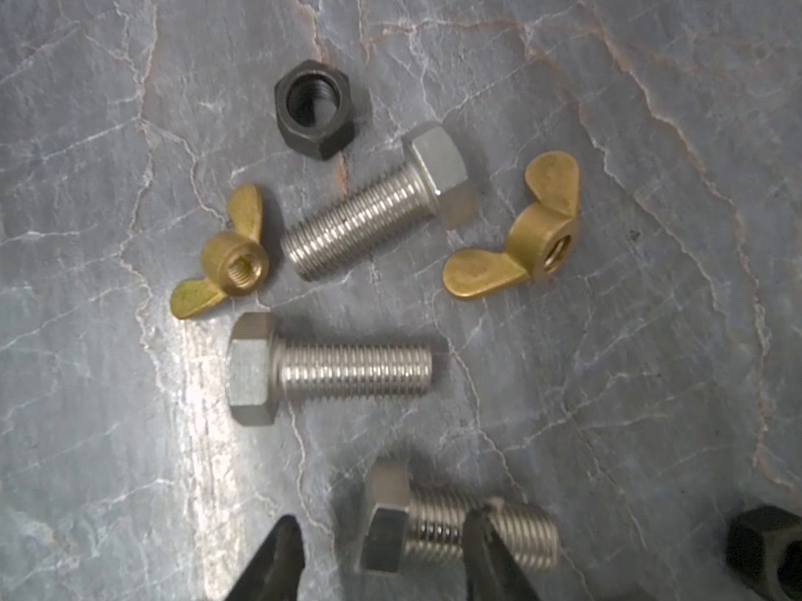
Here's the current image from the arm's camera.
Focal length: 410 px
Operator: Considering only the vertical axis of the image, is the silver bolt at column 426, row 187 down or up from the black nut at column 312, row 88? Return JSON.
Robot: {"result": "down"}
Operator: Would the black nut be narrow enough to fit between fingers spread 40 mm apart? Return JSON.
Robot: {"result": true}
